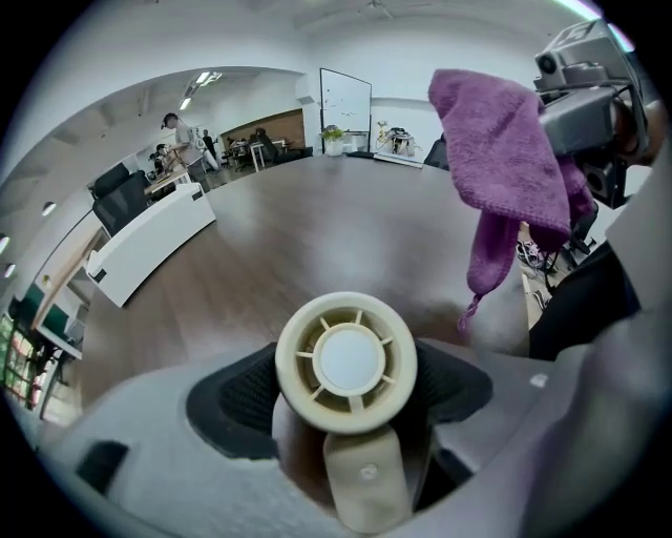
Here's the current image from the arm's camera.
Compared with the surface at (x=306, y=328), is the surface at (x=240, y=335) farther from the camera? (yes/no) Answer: Yes
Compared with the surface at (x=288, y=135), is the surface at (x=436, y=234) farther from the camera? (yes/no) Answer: No
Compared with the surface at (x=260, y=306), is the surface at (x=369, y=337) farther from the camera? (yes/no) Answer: No
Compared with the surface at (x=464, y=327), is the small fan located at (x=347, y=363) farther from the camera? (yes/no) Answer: No
